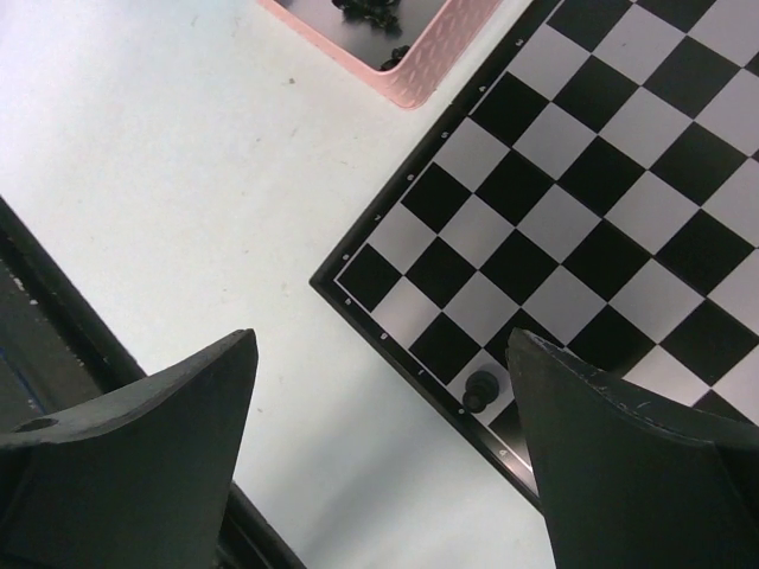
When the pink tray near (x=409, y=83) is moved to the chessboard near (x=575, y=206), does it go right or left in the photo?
Right.
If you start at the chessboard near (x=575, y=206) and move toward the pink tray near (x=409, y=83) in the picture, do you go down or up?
Up.
